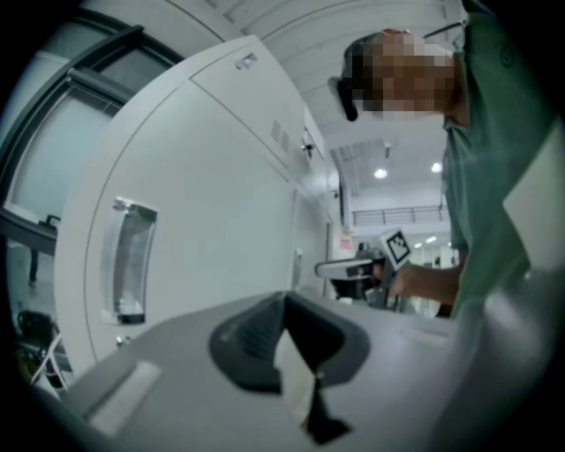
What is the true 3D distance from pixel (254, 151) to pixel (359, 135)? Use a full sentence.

The segment joining pixel (254, 151) and pixel (359, 135) has a length of 1.667 meters.

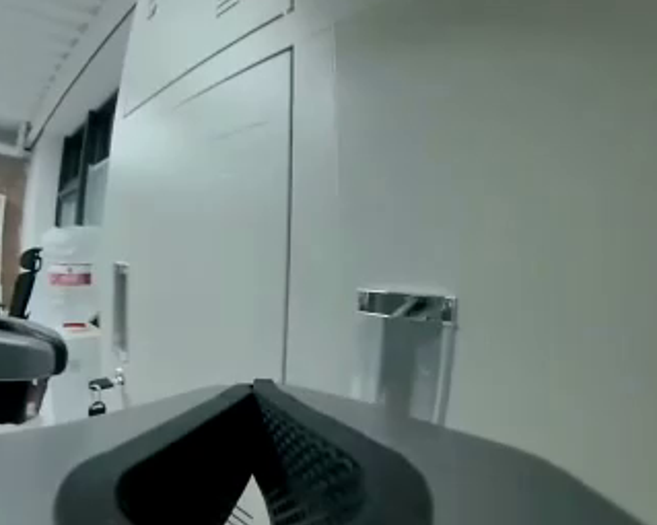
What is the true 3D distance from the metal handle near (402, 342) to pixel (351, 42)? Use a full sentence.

The segment joining the metal handle near (402, 342) and pixel (351, 42) has a length of 0.156 meters.

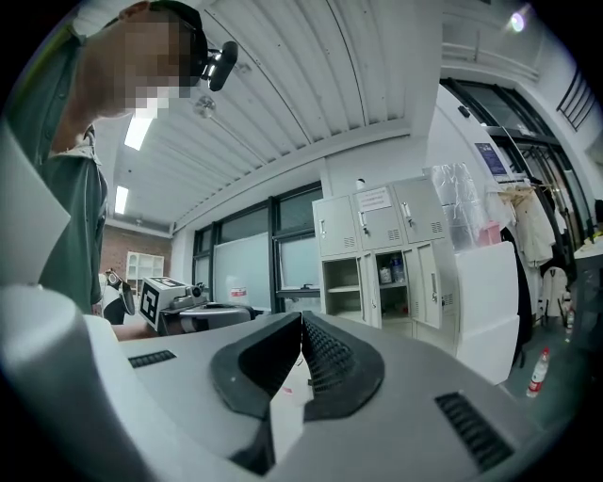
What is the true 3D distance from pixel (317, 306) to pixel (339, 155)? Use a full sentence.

The segment joining pixel (317, 306) and pixel (339, 155) has a length of 1.912 meters.

